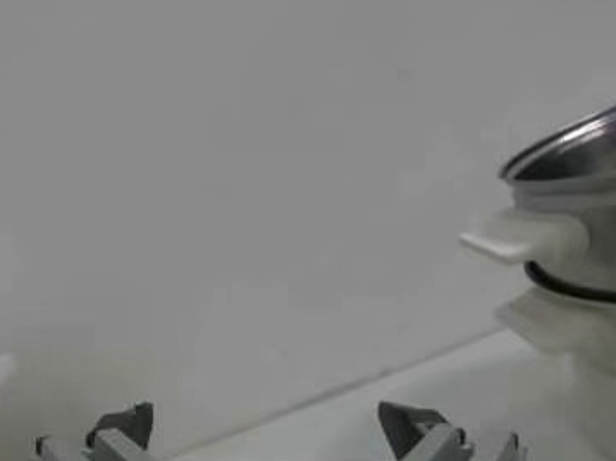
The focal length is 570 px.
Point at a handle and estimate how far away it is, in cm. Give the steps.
Location: (520, 236)
Opposite edges: (460, 236), (587, 236)
Apparent span = 587 − 460 = 127 px
Actual span ≈ 7.8 cm
Depth = focal length × actual span ÷ apparent span = 570 × 7.8 ÷ 127 = 35.0 cm
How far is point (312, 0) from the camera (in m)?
0.610
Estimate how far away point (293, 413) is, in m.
0.683
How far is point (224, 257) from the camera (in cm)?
66.5
